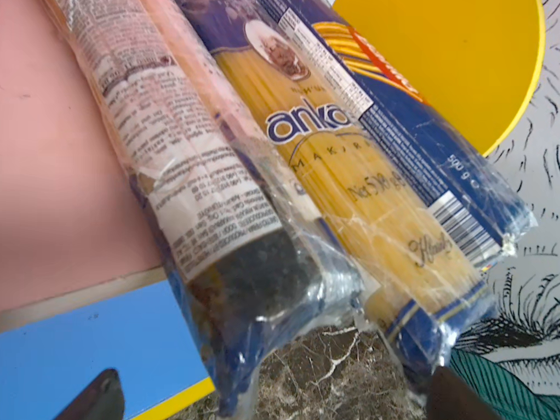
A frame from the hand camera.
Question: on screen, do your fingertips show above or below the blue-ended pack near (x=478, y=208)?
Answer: In the shot, the fingertips are below the blue-ended pack near (x=478, y=208).

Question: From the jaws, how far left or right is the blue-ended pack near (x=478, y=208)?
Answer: Should be 11.4 centimetres right.

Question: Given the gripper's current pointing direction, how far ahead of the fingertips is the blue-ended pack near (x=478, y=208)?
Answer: It's 11.4 centimetres.

